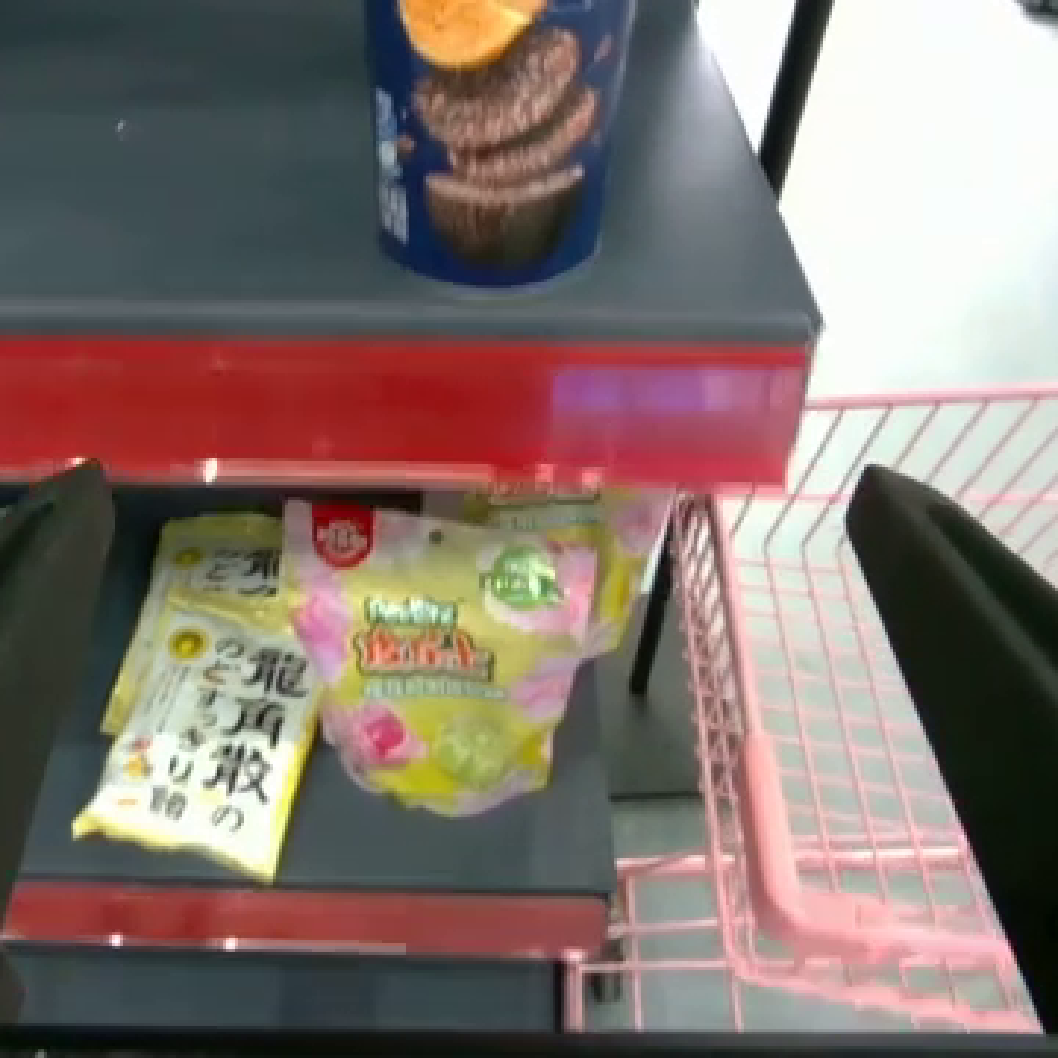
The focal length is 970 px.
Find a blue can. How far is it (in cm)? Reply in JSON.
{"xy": [495, 69], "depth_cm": 22.1}
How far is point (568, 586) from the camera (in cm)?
48.7
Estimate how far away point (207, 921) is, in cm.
58.7
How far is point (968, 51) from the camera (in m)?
2.53
